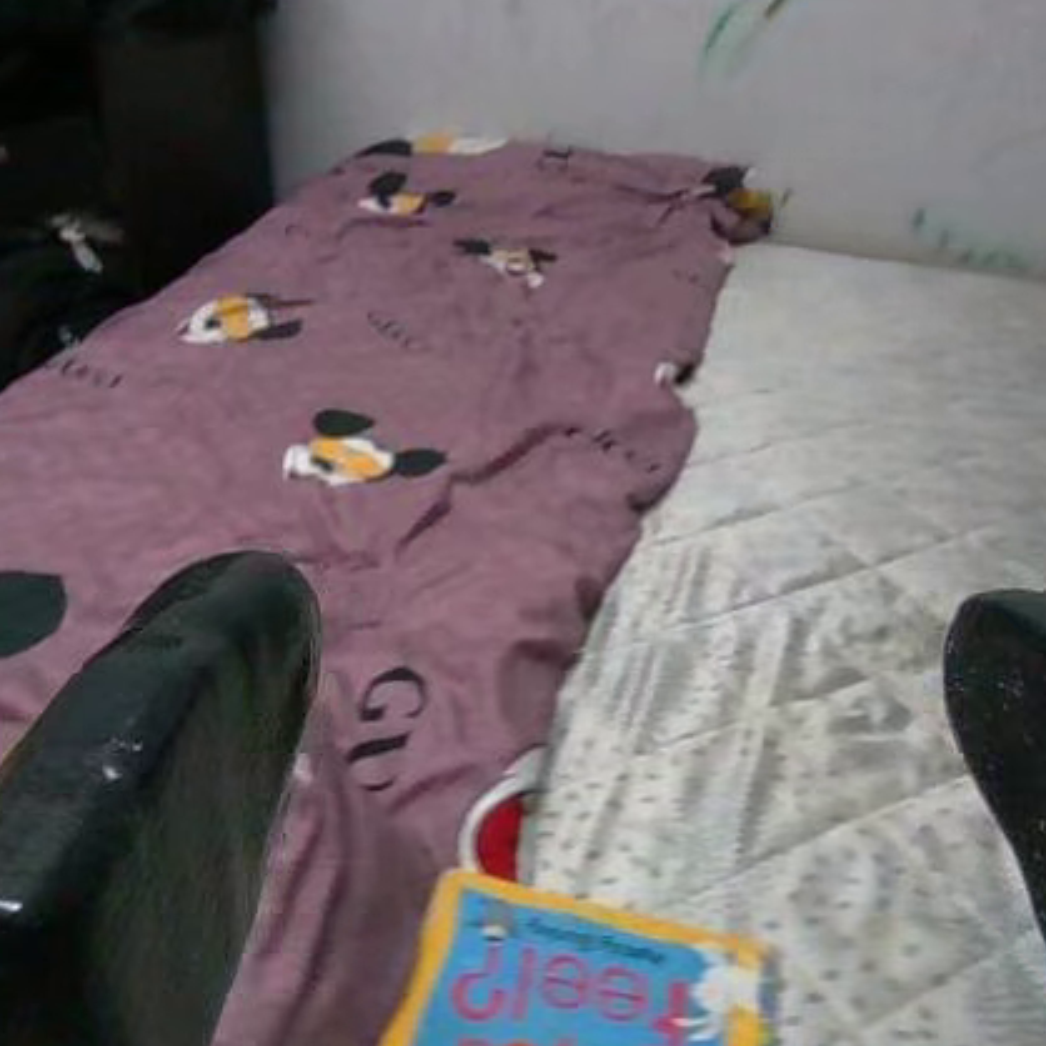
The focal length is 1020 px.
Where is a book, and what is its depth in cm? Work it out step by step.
Pixel: (569, 1037)
Endpoints: (399, 1012), (761, 1012)
Apparent size = 761 - 399 = 362 px
Real size: about 16.1 cm
Distance = focal length * real size / apparent size = 1020 * 16.1 / 362 = 45.4 cm
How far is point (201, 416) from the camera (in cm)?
87.4
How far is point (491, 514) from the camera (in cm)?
75.4
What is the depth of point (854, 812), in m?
0.56
